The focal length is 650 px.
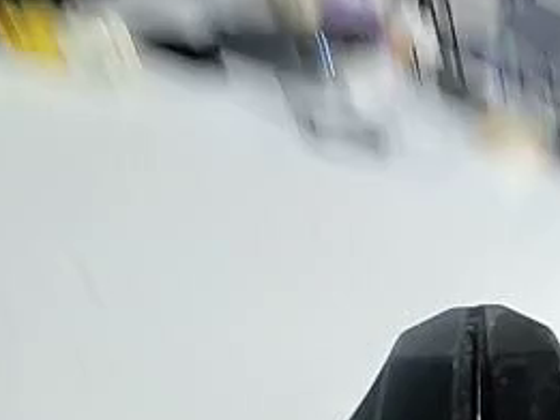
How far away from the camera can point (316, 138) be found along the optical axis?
681mm

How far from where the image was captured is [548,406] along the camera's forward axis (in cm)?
6.3

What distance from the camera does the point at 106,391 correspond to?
28.7 centimetres

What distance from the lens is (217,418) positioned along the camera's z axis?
0.28 meters

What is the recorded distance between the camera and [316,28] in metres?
0.96

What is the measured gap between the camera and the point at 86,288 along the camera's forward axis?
34.9 centimetres

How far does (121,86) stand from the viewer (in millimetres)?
646
